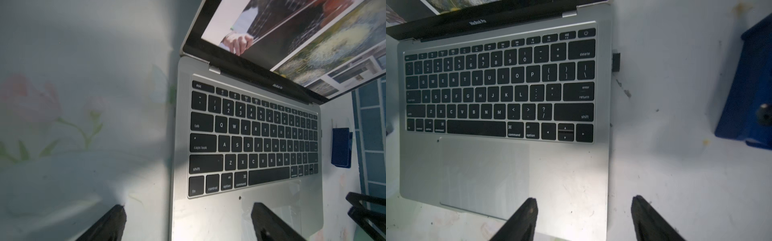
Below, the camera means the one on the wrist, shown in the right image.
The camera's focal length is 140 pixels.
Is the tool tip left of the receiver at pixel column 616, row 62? Yep
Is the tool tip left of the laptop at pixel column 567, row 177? Nope
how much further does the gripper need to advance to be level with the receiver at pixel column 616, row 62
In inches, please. 3.0 in
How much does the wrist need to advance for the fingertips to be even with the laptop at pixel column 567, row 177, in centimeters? 4.2 cm
